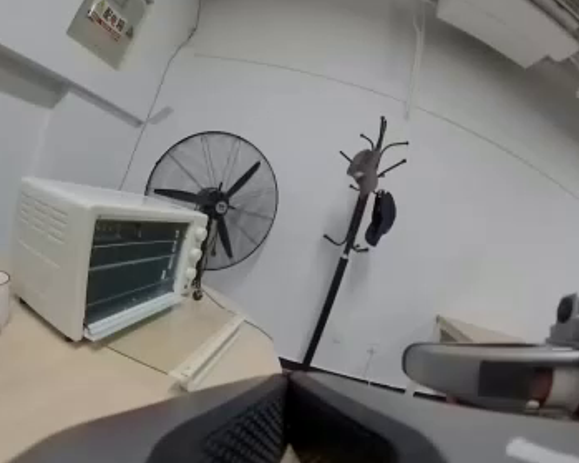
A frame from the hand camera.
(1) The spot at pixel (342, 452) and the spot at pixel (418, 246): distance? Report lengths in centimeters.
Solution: 182.6
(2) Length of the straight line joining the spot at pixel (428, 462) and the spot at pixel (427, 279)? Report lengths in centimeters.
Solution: 190.6
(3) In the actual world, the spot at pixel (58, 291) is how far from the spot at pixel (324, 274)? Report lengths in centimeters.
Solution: 150.3
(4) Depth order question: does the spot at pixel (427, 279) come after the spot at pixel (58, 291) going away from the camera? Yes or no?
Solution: Yes
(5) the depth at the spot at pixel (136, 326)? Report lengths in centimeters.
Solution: 49.2
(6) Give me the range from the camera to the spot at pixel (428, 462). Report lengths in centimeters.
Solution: 3.9
